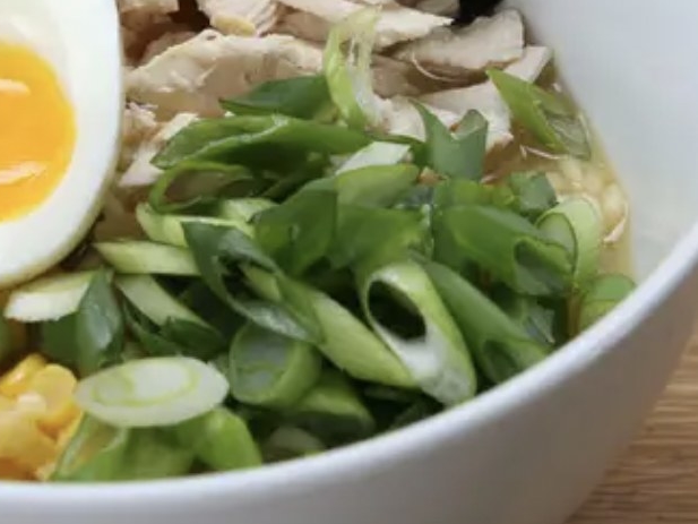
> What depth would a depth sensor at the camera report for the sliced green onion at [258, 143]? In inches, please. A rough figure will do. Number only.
15
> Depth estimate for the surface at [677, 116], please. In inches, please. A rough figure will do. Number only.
16
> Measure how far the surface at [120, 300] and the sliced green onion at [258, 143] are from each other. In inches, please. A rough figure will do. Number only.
1
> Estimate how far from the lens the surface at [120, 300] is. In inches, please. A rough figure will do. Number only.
15
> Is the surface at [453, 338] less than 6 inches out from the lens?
no
